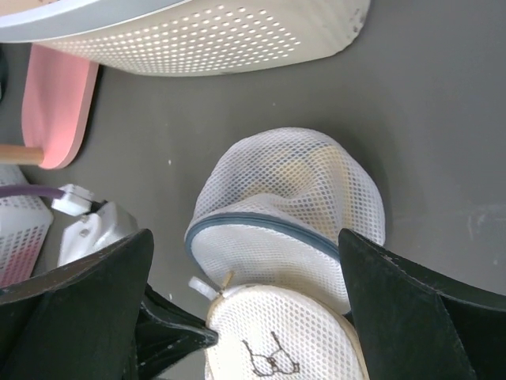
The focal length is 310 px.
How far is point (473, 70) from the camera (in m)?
0.249
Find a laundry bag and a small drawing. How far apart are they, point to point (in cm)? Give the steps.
Laundry bag: pixel (277, 201), depth ≈ 24.5 cm
Small drawing: pixel (274, 363), depth ≈ 26.8 cm
Offset in the image plane ≈ 14.2 cm
Depth offset = 26.8 − 24.5 = 2.3 cm
Distance = √(offset in the image plane² + depth offset²) = √(14.2² + 2.3²) = 14.4 cm
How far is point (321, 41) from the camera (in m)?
0.265
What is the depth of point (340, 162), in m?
0.251
